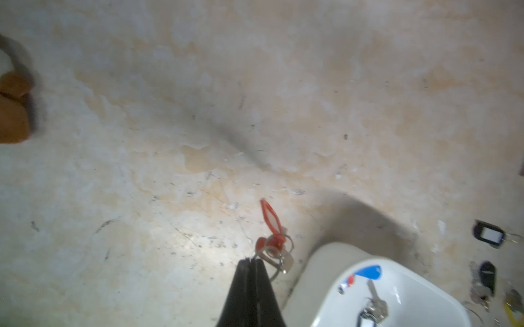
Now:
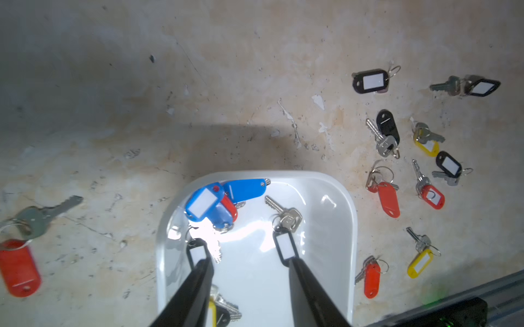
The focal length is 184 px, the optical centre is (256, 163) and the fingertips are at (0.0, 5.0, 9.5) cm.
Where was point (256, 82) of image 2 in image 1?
[404, 188]
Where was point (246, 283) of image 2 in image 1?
out of view
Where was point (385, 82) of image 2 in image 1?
[500, 241]
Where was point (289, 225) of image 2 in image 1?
[377, 314]
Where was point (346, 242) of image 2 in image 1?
out of view
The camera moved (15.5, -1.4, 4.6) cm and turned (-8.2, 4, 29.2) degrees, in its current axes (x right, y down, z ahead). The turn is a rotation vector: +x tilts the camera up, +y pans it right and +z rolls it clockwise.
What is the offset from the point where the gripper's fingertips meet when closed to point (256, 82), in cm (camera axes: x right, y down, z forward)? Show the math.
Match in image 1: (404, 188)
Lens distortion: small
Without the rotation = (404, 188) rotated by (8.2, -4, -29.2) degrees = (374, 92)
Parallax in x = 374 - 256 = 118 px
Pixels from centre = 374 - 256 = 118 px
Depth = (focal length * move right - pixels from centre * move ahead) / parallax = (184 * 15.5 - 118 * 4.6) / 118 = (2852 - 542.8) / 118 = 2309.2 / 118 = 19.6 cm
Right of the camera ≈ 0.1 cm
Down from the camera ≈ -8.2 cm
From the fingertips = (right, down, depth) - fingertips = (0.1, -8.2, 19.6) - (0.0, 5.0, 9.5) = (0.1, -13.2, 10.1) cm
Between the fingers? no
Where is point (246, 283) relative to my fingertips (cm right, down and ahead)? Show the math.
Match in image 1: out of view, so can't triangulate
Depth by eye ≈ 21.0 cm
Right of the camera ≈ -1.1 cm
Down from the camera ≈ 12.8 cm
From the fingertips = (right, down, depth) - fingertips = (-1.1, 12.8, 21.0) - (0.0, 5.0, 9.5) = (-1.1, 7.8, 11.5) cm
Between the fingers? no
